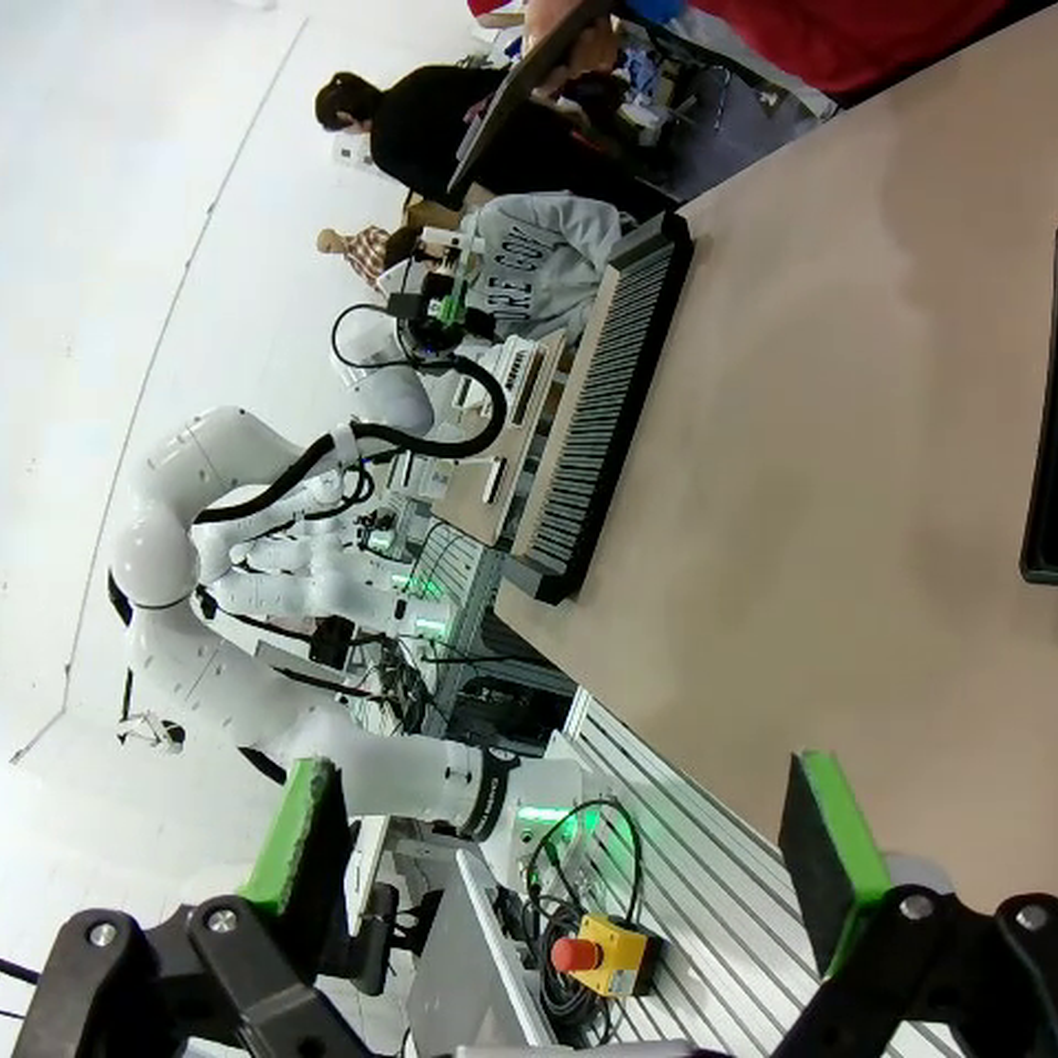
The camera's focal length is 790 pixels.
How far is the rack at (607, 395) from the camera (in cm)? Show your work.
Real size ≈ 48.0 cm
Opposite edges: (534, 599), (667, 213)
Size in pixels = √((667 - 534)² + (599 - 213)²) = 408 px
Depth = focal length · real size / size in pixels = 790 · 48.0 / 408 = 92.9 cm
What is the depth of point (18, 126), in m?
3.932
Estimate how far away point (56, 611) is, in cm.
468.7
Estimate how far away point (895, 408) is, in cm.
47.0
